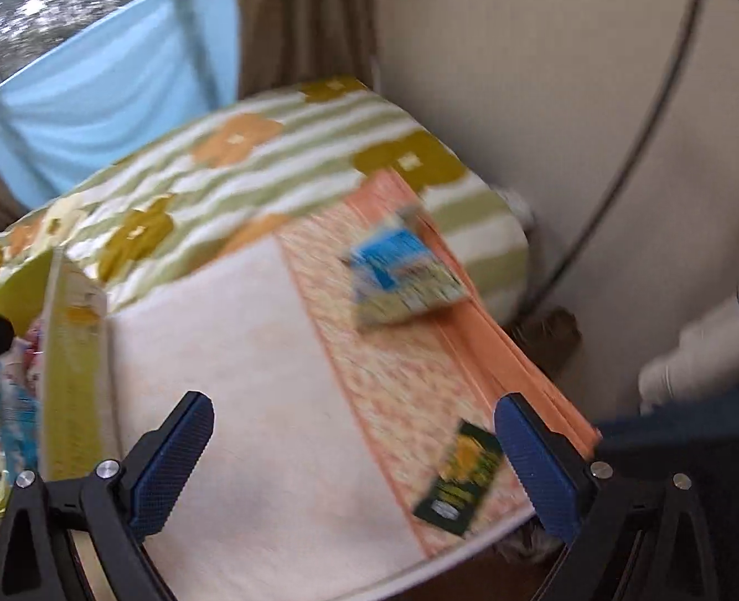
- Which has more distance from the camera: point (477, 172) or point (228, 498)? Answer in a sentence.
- Point (477, 172) is farther.
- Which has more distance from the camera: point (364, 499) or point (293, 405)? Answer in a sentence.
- Point (293, 405) is farther.
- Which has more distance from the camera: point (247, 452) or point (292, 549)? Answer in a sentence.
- Point (247, 452) is farther.
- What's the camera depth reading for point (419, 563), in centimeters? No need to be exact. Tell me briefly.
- Approximately 22 cm.
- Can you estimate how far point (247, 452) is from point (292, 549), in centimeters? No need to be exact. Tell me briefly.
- About 10 cm.
